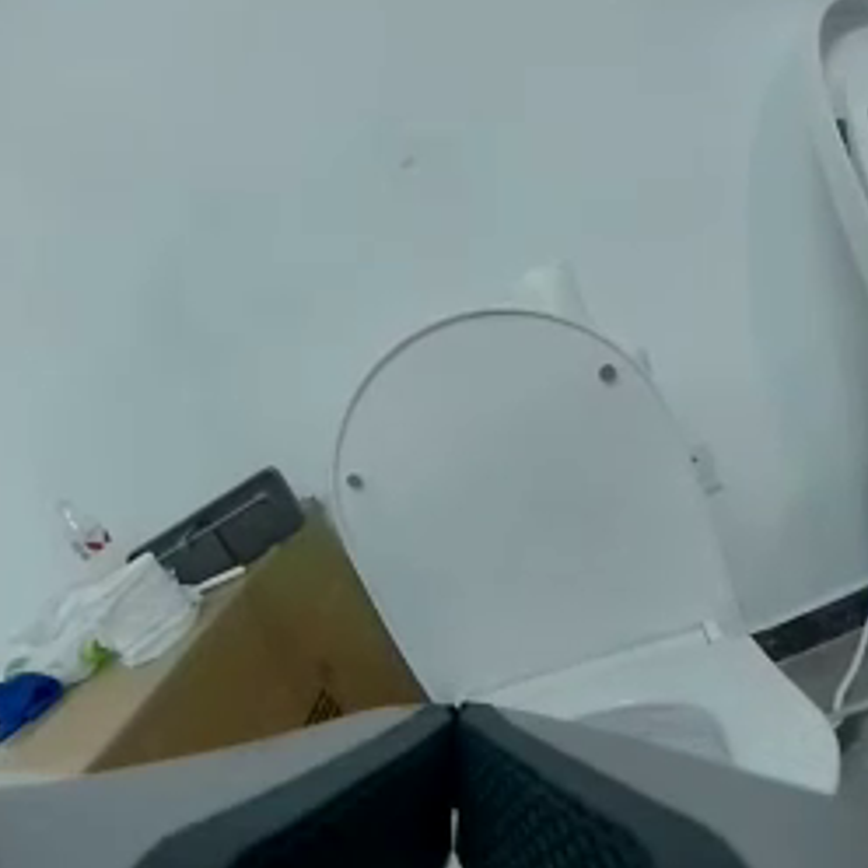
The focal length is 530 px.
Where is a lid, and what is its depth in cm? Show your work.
Location: (519, 498)
Edge pixels: (348, 543), (688, 446)
Size in the image = √((688 - 348)² + (543 - 446)²) = 354 px
Real size ≈ 36.1 cm
Distance from the camera = focal length · real size / size in the image = 530 · 36.1 / 354 = 54.0 cm
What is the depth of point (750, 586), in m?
0.868
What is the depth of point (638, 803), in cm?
6.2
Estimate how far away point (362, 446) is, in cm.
53.3
